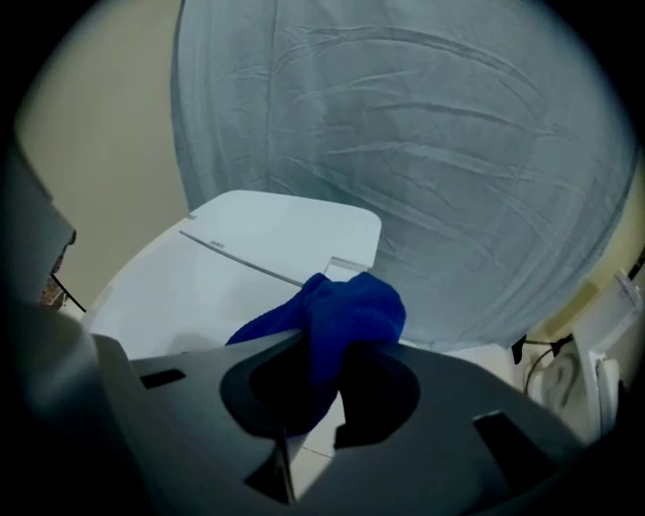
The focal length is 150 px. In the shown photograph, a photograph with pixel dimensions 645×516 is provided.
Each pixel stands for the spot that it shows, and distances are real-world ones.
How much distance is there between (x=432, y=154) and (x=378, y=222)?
182mm

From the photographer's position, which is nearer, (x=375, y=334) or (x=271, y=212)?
(x=375, y=334)

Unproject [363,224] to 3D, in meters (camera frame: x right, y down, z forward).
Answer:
(0.062, -0.048, 0.236)

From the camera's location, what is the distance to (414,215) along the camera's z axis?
306 mm

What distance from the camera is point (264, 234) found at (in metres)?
0.218

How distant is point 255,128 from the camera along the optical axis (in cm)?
33.9

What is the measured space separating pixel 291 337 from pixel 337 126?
1.219 feet

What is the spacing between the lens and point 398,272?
0.409m

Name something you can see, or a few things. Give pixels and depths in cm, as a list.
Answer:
- cloth [343, 312]: 9.4 cm

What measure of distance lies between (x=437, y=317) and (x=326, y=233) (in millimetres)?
495

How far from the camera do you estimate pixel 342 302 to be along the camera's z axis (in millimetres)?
98

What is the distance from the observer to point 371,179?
11.98 inches

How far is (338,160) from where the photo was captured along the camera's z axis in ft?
1.018

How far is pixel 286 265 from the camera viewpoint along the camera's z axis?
0.176 m

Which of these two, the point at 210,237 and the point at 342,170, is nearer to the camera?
the point at 210,237

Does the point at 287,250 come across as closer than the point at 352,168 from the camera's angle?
Yes

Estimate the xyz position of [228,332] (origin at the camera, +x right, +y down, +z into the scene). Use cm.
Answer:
(-8.8, 7.2, 11.7)

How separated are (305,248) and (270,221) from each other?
0.093 metres
